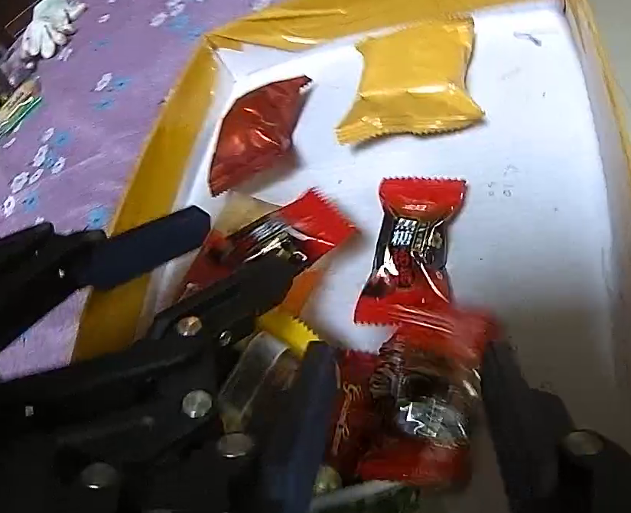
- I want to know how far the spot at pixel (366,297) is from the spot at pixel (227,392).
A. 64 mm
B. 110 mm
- A
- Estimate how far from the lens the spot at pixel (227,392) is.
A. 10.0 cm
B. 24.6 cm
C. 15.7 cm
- C
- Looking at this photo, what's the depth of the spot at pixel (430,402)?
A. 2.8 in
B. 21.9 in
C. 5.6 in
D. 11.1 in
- C
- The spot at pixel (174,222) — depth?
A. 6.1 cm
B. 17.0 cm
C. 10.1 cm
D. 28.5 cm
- B
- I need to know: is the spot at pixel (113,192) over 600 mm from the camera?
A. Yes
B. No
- B
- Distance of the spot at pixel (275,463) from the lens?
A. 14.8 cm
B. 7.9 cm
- B
